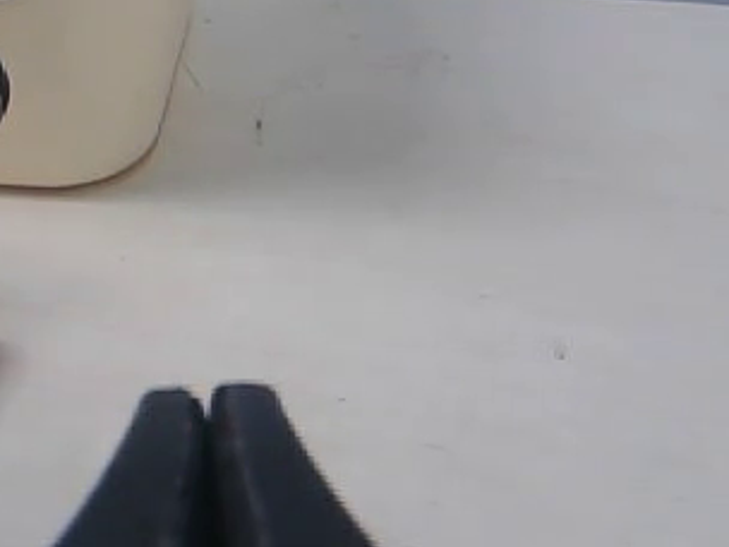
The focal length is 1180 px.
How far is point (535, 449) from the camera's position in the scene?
387mm

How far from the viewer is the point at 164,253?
1.485 ft

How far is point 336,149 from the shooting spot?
523 millimetres

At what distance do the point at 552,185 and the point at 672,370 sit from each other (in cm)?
11.6

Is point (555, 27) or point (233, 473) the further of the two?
point (555, 27)

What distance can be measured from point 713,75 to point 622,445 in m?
0.276

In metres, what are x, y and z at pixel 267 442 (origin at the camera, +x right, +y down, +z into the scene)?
(-0.008, 0.015, 0.103)

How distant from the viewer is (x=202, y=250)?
45.6 centimetres

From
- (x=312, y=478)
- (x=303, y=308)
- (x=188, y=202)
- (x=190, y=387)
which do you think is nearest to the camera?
(x=312, y=478)

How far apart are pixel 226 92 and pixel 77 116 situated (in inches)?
4.62

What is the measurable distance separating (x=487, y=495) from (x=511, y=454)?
0.065 ft

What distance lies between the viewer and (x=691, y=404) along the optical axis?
1.348 ft

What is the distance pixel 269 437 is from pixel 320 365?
0.305m

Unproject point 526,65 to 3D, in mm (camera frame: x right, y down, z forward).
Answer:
(81, -104, 602)

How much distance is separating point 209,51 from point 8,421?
27.2 centimetres

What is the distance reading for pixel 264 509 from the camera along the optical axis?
9.2 cm

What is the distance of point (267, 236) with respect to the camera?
1.530 feet

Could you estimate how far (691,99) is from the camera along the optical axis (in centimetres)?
58.2

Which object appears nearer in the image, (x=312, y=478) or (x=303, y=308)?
(x=312, y=478)

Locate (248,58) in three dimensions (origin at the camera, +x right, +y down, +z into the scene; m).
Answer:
(-0.058, -0.108, 0.590)

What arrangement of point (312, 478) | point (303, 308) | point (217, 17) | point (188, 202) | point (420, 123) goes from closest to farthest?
1. point (312, 478)
2. point (303, 308)
3. point (188, 202)
4. point (420, 123)
5. point (217, 17)

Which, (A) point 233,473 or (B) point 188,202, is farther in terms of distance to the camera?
(B) point 188,202

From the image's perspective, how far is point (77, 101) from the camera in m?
0.449
